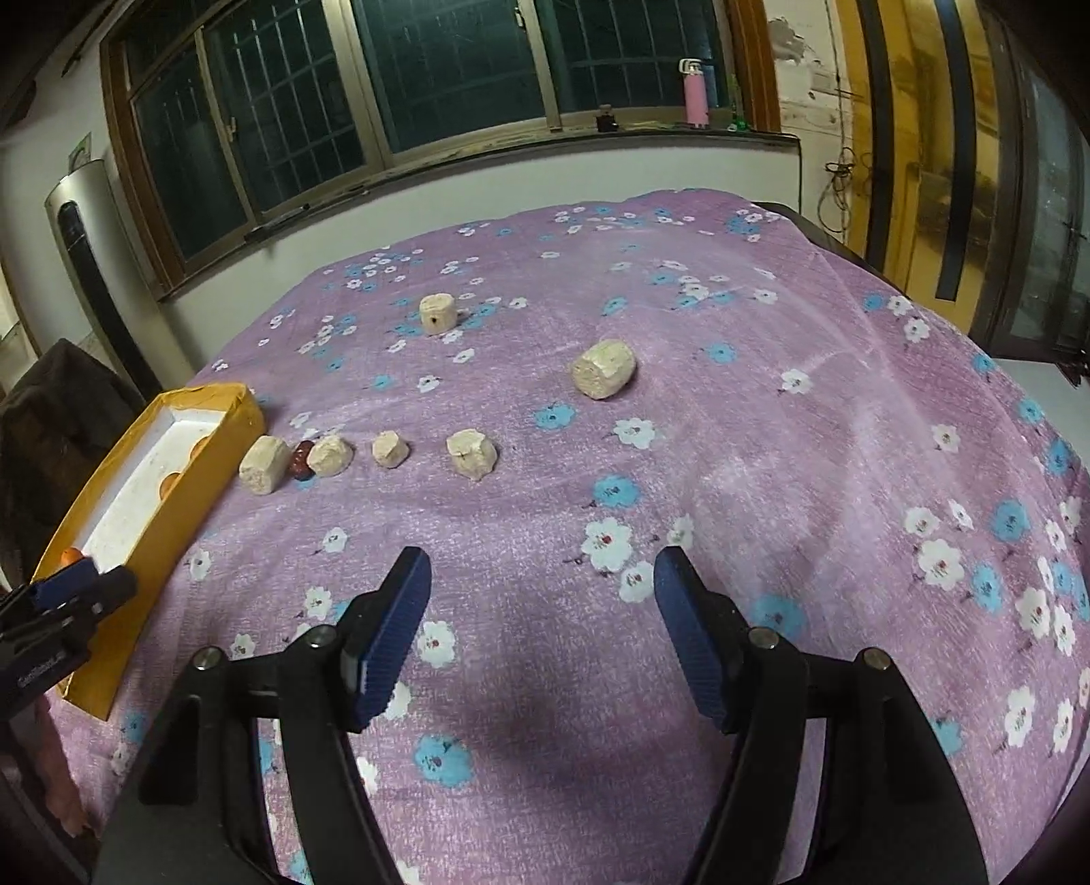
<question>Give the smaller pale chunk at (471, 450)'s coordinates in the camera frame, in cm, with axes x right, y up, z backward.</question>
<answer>[-3.5, 0.0, -21.2]</answer>
